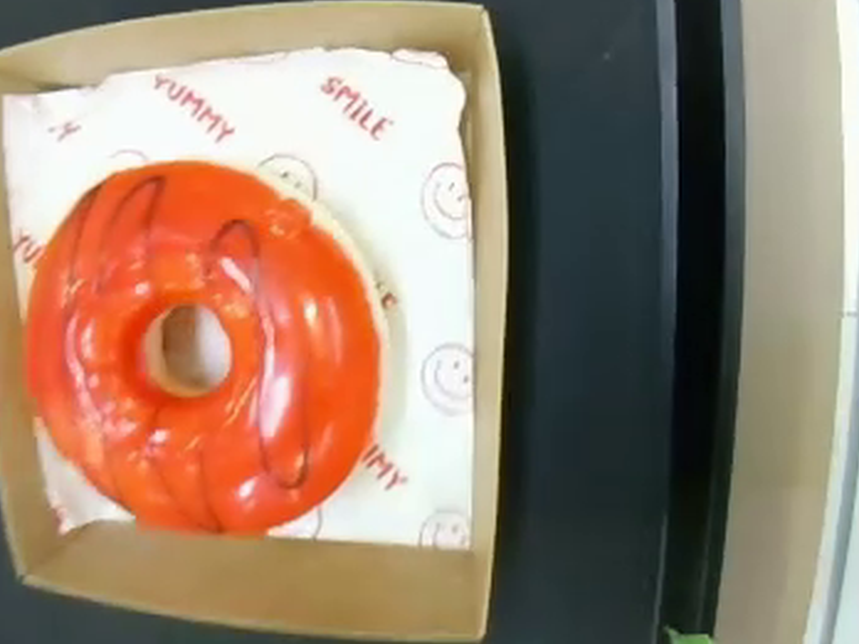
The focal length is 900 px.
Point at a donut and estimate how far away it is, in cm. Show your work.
Pixel: (235, 457)
Opposite edges: (203, 164), (203, 529)
Apparent span = 529 - 164 = 365 px
True span: about 8.9 cm
Depth = focal length * true span / apparent span = 900 * 8.9 / 365 = 21.9 cm
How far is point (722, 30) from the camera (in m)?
0.179
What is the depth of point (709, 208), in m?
0.194
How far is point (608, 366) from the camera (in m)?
0.216
